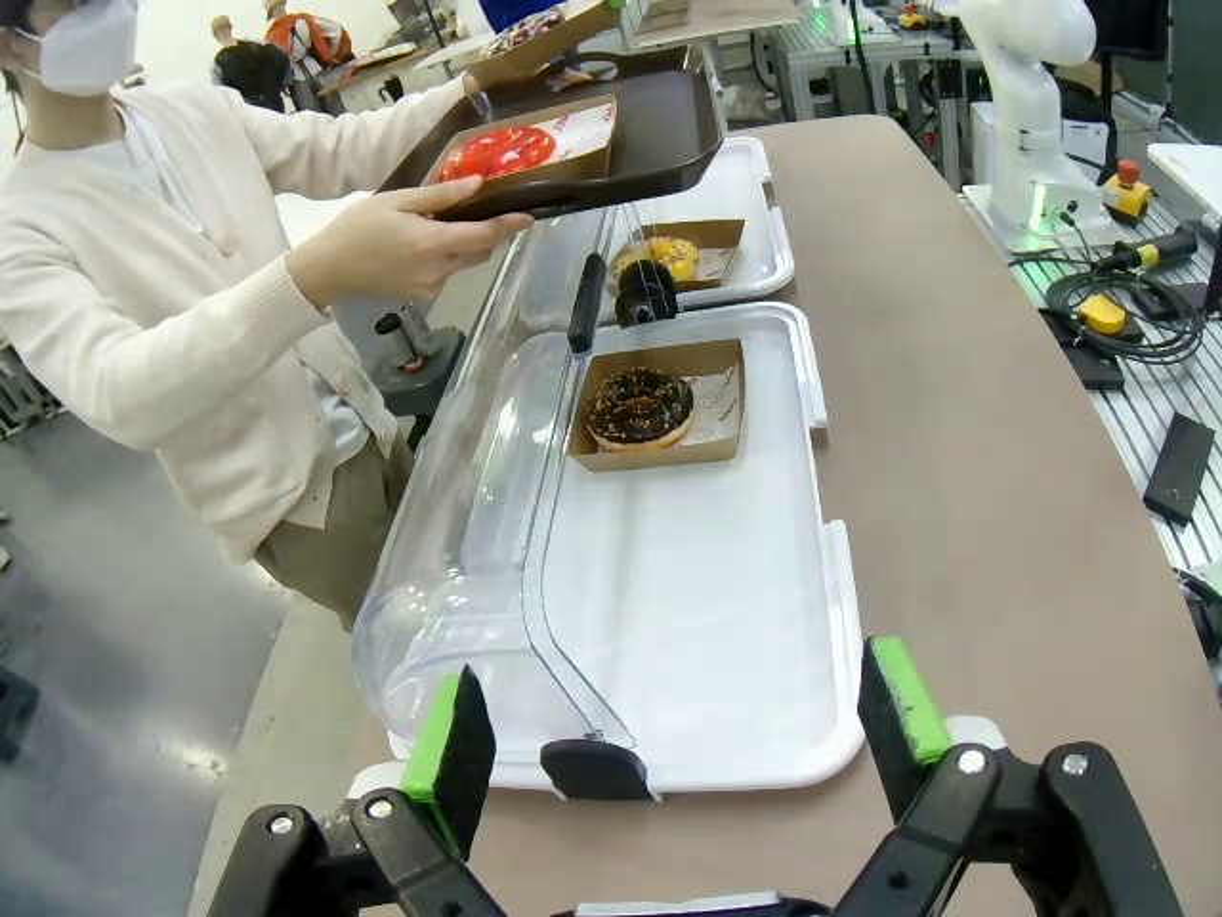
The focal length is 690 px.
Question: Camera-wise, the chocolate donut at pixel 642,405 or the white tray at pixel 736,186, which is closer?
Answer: the chocolate donut

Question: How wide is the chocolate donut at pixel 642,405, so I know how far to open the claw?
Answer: 0.09 m

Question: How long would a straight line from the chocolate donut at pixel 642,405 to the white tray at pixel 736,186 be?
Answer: 0.47 m

